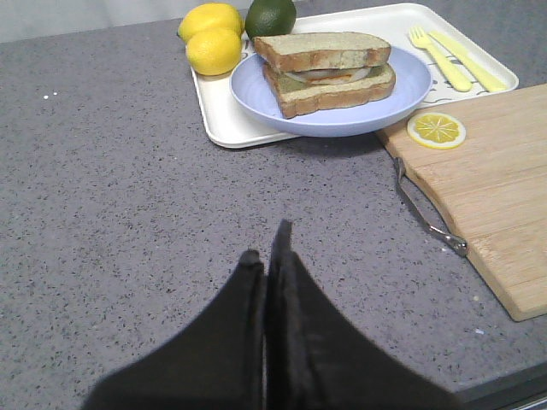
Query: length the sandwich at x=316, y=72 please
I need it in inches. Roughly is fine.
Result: Maybe 5 inches.
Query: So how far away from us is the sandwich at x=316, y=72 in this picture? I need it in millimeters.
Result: It's roughly 468 millimeters from the lens.
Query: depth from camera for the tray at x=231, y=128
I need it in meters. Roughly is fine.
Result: The depth is 0.47 meters.
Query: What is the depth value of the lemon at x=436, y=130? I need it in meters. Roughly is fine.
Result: Around 0.43 meters.
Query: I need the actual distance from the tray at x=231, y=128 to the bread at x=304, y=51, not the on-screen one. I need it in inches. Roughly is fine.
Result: That's roughly 5 inches.
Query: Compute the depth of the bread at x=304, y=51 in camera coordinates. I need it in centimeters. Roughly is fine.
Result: 43 centimeters, roughly.
